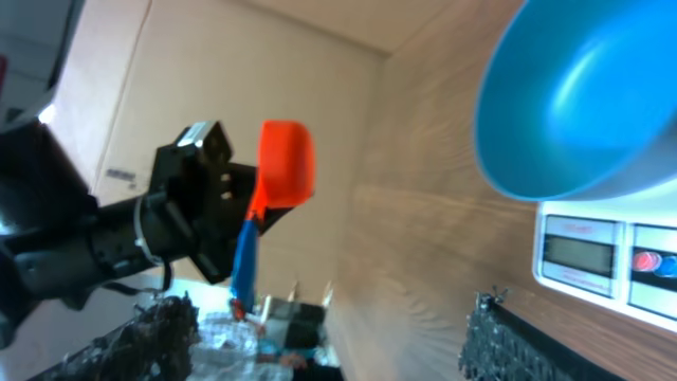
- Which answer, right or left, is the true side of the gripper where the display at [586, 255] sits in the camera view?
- Right.
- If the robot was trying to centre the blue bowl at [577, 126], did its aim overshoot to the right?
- No.
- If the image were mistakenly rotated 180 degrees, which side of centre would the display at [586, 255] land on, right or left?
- Left.
